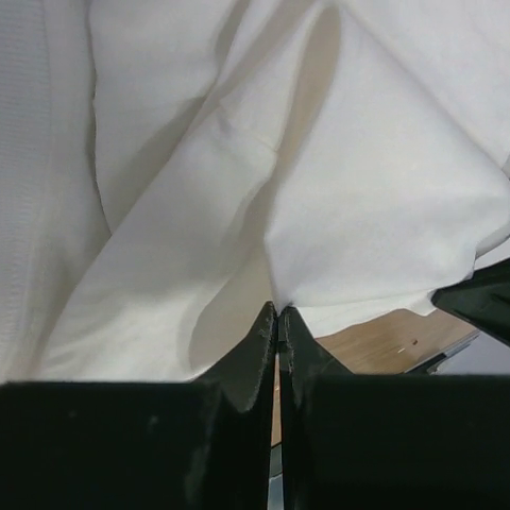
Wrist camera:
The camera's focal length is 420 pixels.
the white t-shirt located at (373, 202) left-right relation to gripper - Right
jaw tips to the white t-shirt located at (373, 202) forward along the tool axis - 0.047 m
